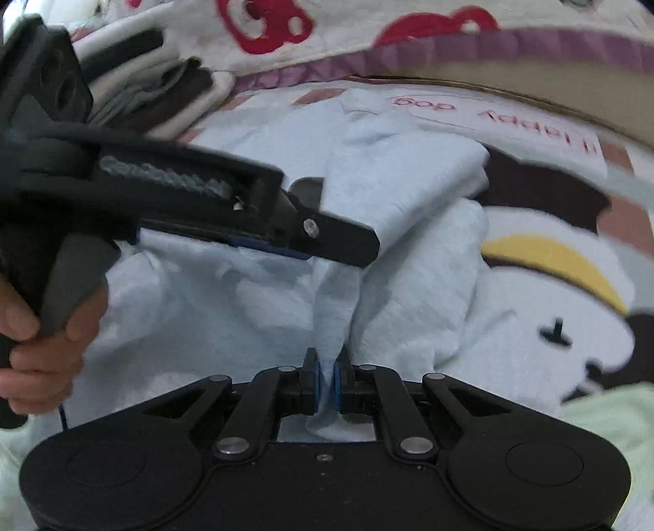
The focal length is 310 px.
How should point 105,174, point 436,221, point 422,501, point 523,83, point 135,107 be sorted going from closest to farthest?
point 422,501 → point 105,174 → point 436,221 → point 523,83 → point 135,107

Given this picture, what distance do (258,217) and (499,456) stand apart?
8.8 centimetres

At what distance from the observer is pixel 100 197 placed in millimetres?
69

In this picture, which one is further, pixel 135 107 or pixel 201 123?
pixel 201 123

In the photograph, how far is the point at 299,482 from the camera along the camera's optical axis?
44mm

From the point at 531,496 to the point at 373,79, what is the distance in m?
0.52

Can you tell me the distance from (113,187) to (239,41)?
2.100ft

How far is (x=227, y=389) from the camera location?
0.266 ft

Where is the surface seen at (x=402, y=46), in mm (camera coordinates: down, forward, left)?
(-325, 363, -111)

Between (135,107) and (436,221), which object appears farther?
(135,107)

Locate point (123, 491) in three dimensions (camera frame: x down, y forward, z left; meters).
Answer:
(0.037, 0.033, 0.035)

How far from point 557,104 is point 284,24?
46.0cm

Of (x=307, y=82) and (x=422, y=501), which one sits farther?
(x=307, y=82)

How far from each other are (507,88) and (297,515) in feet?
1.55

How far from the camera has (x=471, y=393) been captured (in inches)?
3.06

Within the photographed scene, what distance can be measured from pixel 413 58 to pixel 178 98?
1.300ft

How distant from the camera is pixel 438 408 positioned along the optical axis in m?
0.07

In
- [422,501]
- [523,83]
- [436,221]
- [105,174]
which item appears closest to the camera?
[422,501]

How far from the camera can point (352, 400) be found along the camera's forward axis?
90 millimetres

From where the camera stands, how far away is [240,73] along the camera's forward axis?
0.56 metres

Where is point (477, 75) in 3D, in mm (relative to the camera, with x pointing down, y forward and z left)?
(-266, 334, -206)

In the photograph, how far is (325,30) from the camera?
409 mm

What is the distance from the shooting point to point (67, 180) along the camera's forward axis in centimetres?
6.3
